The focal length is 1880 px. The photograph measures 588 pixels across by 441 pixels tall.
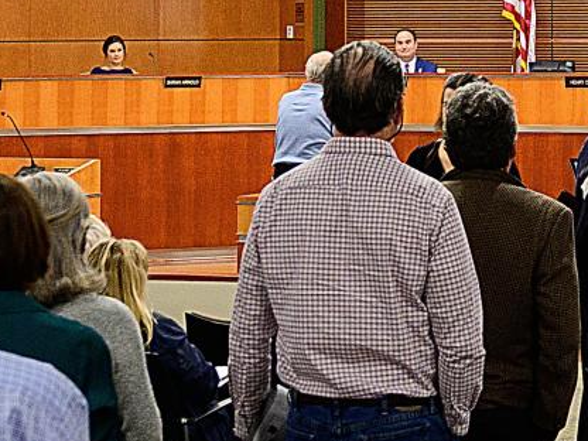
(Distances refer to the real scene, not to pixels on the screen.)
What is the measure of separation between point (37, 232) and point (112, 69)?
11909 mm

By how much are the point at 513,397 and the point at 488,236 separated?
358mm

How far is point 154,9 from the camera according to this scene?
1693 centimetres

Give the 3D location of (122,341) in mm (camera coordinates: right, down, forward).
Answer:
(-296, 209, 3287)

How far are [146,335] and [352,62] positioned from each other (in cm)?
136

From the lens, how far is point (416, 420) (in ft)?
11.7

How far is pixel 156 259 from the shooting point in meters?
13.5

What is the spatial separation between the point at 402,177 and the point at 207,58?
13.6 metres

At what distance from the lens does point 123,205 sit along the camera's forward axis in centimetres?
1397

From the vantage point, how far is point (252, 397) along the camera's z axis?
3.71 m

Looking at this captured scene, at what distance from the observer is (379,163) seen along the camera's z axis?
3.61m

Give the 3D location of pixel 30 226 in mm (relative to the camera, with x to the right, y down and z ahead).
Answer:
(-415, 10, 2999)

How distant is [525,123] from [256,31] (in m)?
4.70

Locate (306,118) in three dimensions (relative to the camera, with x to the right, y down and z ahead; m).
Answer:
(0.06, -0.49, 8.91)

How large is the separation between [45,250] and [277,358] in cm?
77

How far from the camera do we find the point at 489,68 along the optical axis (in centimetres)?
1575

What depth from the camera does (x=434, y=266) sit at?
11.7 feet

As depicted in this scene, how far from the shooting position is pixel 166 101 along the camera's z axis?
14.0m
